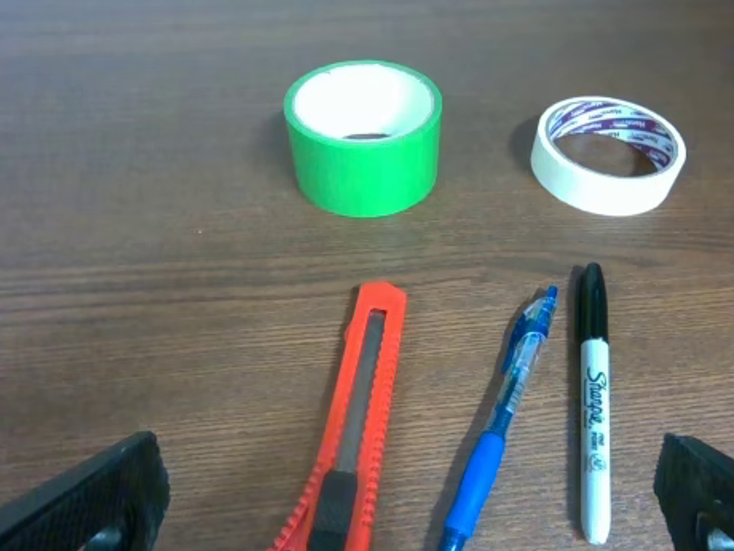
Input: What depth does the camera see the spot at (570, 110) at?
Output: Roughly 33.5cm
Input: Check whether the distance from the camera to the spot at (345, 491) exceeds 35cm.
Output: No
Input: Estimate how far the spot at (473, 452) lies from the spot at (292, 467) in the physical scene.
Output: Roughly 7.4cm
Input: How far does the spot at (473, 452) lie from the point of view of this shot?
Output: Roughly 20.9cm
